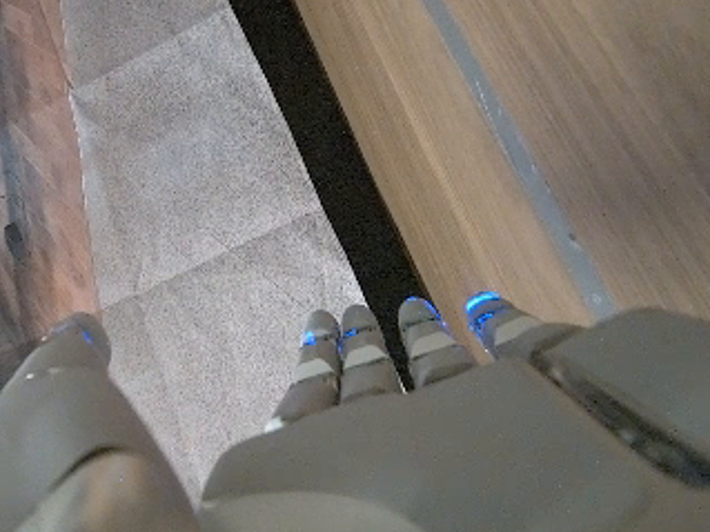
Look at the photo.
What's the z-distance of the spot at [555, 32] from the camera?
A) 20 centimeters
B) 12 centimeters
A) 20 centimeters
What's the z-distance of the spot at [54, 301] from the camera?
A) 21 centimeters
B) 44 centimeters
B) 44 centimeters
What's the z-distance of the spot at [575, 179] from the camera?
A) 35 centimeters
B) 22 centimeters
B) 22 centimeters
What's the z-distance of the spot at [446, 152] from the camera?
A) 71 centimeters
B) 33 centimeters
B) 33 centimeters
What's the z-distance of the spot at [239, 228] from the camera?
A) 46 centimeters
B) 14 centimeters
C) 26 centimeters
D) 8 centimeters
A) 46 centimeters
